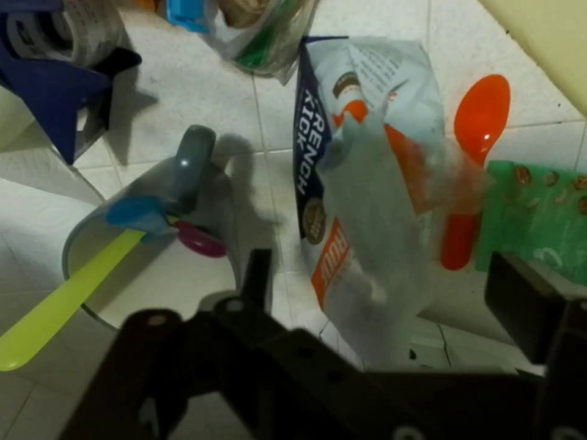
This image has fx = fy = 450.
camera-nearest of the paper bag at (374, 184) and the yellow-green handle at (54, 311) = The paper bag.
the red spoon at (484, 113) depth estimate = 29.0 centimeters.
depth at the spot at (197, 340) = 11.3 centimeters.
